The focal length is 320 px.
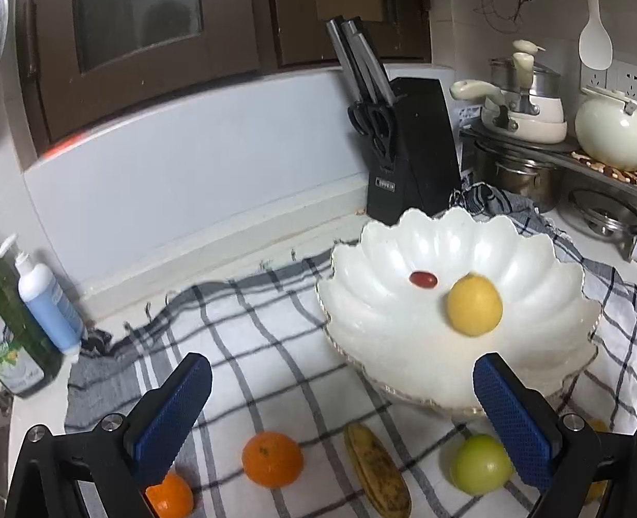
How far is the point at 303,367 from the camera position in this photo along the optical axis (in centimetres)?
30.7

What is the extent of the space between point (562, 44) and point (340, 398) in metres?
0.77

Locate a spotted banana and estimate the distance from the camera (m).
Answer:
(380,472), 0.187 m

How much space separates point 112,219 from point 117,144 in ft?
0.34

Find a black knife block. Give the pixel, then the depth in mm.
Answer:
[411, 151], 426 mm

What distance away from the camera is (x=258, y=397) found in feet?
0.93

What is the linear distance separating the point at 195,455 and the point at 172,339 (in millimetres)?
162

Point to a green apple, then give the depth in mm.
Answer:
(481, 464), 161 mm

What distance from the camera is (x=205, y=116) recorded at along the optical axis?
383 mm

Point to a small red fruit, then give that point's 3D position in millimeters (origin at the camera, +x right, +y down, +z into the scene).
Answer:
[422,279], at (123, 24, 361)

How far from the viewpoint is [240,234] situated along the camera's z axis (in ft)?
1.56

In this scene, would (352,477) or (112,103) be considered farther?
(112,103)

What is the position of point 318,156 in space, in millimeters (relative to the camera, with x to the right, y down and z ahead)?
(-2, -167, 499)

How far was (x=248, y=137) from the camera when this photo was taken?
429 mm

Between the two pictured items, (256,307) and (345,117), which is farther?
(345,117)

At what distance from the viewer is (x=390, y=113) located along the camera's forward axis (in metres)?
0.39

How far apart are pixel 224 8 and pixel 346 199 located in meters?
0.38

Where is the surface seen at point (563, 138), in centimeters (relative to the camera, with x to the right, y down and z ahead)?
(44.5, -22.6, 42.5)

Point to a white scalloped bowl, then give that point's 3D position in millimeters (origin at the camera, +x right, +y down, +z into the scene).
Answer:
(388, 322), at (74, 69, 332)

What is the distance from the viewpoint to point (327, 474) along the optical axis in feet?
0.70

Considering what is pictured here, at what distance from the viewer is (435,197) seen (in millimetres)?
499

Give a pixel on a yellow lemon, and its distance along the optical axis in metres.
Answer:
(474,305), 0.276 metres

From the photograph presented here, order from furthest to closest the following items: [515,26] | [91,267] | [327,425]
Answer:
1. [515,26]
2. [91,267]
3. [327,425]
